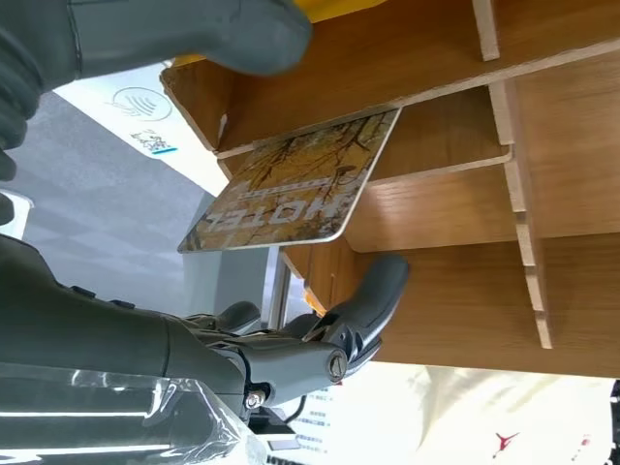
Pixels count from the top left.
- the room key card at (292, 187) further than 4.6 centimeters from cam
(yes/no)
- yes
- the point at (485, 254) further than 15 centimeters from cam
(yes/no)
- yes
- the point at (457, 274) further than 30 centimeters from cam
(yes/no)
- no
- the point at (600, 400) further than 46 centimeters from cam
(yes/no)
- yes
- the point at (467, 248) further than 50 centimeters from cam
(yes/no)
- no
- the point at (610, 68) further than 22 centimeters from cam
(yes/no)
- no
